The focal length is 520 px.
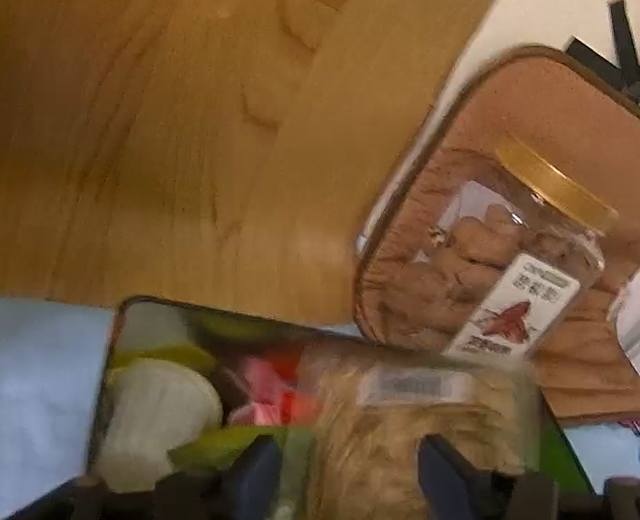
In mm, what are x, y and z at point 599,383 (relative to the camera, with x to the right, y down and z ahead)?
(269, 114, 437)

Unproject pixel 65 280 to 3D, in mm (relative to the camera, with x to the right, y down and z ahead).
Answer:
(-149, 8, 278)

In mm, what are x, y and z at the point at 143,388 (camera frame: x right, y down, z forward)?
(-65, 45, 179)

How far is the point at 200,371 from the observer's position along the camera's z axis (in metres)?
0.199

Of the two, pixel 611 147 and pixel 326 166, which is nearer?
pixel 326 166

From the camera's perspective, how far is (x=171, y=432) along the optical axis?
17.3 centimetres

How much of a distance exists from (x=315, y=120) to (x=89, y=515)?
0.888 ft

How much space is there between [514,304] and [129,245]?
0.237 meters

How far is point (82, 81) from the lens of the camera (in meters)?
0.246

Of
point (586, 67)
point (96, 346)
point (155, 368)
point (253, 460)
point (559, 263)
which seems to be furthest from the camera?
point (586, 67)

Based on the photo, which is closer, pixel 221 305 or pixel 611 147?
pixel 221 305

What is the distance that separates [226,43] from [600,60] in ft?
0.871

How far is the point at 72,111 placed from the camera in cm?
25.5

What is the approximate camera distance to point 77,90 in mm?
249

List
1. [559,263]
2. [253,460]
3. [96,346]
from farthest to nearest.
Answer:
[559,263] → [96,346] → [253,460]

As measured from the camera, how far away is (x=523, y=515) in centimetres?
7.3

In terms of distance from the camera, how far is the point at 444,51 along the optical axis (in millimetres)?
299

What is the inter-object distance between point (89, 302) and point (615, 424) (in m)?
0.438

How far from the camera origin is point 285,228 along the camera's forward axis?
0.355 m

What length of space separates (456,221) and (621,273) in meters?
0.311

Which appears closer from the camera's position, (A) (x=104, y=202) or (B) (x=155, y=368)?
(B) (x=155, y=368)

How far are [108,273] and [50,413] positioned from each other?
4.28 inches

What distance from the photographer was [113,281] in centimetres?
29.7
